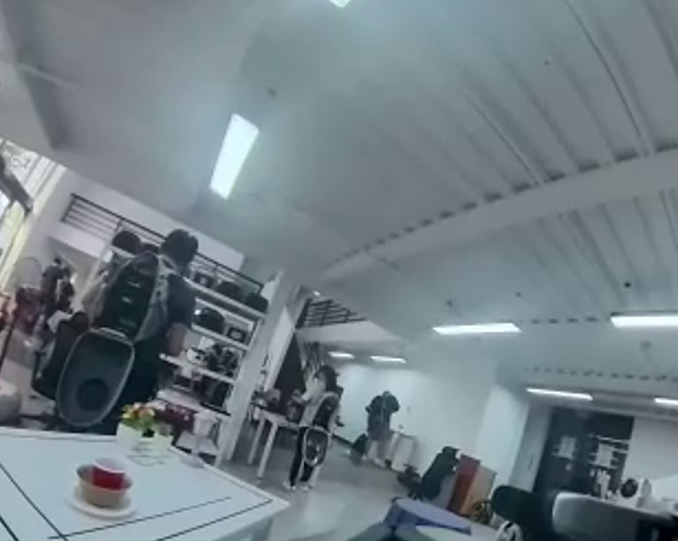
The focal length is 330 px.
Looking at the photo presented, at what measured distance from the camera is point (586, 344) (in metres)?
3.593

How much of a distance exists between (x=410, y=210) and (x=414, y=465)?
162.00 inches

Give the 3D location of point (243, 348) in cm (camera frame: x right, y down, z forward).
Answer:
(-120.1, 92.3, 403.2)

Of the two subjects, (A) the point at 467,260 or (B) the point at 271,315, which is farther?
(B) the point at 271,315

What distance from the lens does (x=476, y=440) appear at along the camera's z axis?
448.5 centimetres

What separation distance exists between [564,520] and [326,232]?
3.835 m

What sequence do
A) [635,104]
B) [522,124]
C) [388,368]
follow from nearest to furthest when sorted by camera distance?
[635,104] → [522,124] → [388,368]

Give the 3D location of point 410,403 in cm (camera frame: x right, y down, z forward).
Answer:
(120.1, 223.1, 522.9)

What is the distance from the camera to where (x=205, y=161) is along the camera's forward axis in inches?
133.72

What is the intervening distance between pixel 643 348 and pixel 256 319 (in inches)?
193.04

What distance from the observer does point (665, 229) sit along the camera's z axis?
5.776 feet

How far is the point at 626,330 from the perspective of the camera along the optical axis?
2925 millimetres

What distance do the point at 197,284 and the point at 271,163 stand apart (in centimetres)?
166.6

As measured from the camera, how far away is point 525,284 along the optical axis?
3.168m

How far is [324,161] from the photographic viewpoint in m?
2.851

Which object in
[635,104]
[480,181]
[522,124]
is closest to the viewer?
[635,104]

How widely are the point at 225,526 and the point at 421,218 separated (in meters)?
2.859

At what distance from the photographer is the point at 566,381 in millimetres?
4456

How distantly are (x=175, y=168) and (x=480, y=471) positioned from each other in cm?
594.7

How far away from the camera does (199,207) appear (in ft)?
14.092

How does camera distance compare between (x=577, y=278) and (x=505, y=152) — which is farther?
(x=577, y=278)

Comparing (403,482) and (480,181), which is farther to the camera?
(403,482)

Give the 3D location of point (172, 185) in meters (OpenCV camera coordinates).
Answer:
(-1.970, -1.073, 3.995)
